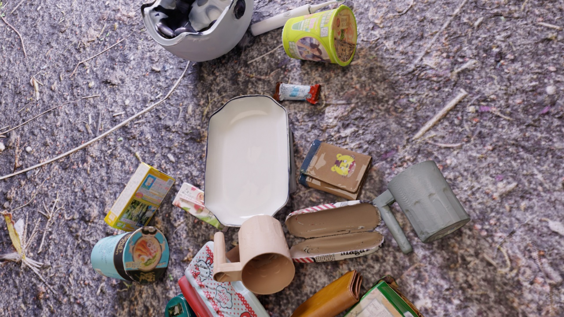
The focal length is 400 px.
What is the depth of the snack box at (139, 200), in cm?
83.4
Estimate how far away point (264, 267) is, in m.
0.719
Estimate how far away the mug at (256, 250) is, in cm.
65.3
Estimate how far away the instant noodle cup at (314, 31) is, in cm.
80.0
